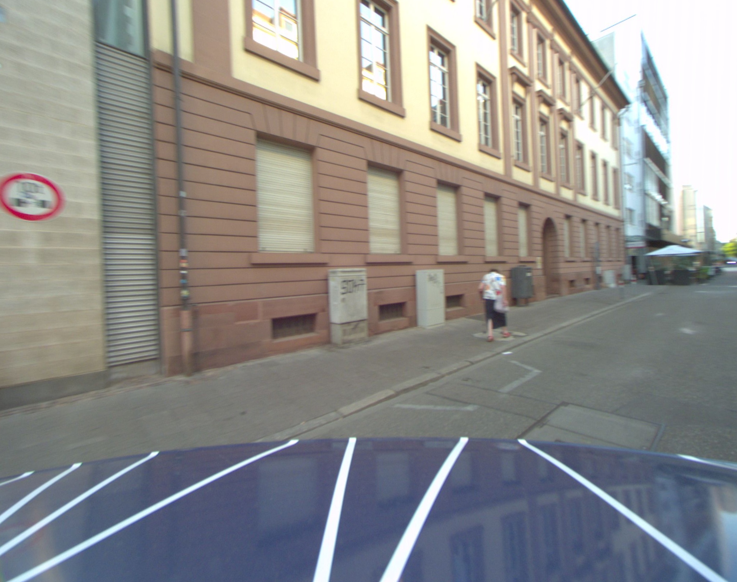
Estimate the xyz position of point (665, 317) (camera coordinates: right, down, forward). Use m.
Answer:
(9.05, 0.78, 10.60)

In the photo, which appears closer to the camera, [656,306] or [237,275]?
[237,275]

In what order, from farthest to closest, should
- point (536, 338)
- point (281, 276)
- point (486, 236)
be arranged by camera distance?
point (486, 236), point (536, 338), point (281, 276)

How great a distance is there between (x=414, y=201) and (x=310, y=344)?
4595 mm

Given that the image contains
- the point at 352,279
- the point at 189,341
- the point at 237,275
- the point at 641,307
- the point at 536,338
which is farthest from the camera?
the point at 641,307

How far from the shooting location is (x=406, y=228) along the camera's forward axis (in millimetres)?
8393

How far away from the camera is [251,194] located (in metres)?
5.48

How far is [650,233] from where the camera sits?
31491 millimetres

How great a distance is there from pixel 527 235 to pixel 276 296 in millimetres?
11875

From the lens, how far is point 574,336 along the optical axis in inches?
335

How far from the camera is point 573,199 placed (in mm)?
17585

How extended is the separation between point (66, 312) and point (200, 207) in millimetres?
2195

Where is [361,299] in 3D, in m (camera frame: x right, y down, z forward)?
(-0.17, 0.16, 6.82)

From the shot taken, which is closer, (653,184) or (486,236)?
(486,236)

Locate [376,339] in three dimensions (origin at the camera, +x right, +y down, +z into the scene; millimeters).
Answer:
(165, 1110, 7675)

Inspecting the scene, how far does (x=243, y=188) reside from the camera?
17.8 ft

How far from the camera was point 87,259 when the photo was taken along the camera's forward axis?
4.07 m

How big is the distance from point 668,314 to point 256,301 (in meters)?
12.8

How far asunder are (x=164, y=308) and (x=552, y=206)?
16240 millimetres

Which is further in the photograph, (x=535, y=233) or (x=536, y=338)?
(x=535, y=233)

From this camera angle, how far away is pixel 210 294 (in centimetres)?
508

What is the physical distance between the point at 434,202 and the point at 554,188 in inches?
387

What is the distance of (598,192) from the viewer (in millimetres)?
21118
